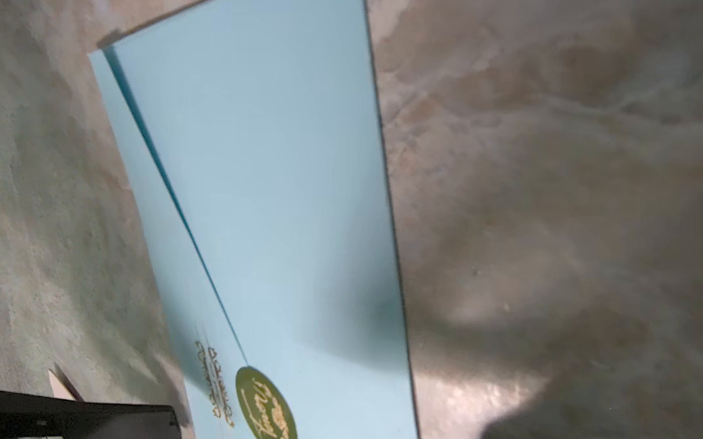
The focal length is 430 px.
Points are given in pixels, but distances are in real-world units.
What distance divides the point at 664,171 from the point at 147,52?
0.134 m

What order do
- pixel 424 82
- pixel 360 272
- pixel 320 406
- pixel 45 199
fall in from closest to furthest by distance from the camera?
pixel 424 82 < pixel 360 272 < pixel 320 406 < pixel 45 199

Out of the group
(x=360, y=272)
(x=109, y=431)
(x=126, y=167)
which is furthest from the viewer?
(x=109, y=431)

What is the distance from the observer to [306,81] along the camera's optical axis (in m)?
0.097

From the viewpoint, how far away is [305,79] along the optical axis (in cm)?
9.7

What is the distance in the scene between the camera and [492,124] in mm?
73

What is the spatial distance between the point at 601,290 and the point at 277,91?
3.06 inches

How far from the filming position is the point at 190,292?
0.154 m

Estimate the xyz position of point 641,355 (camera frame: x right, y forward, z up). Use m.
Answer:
(0.047, 0.067, -0.020)

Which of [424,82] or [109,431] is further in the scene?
[109,431]

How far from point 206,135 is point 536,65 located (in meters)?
0.090

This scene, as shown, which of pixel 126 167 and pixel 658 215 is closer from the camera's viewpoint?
pixel 658 215

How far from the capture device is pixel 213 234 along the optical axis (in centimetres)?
13.5

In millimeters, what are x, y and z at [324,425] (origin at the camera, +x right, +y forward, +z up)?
(-8, 126, -57)

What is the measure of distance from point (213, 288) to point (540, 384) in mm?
103

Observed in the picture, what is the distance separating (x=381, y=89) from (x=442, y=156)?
0.058 ft

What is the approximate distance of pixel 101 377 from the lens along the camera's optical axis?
235 mm

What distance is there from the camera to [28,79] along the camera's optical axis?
0.631 ft

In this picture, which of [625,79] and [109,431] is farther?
[109,431]

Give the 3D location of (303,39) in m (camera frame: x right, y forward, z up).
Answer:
(-0.010, 0.095, 0.036)

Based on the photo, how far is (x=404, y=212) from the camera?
0.290 feet

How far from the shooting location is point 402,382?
4.01 inches

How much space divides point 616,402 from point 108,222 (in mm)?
183
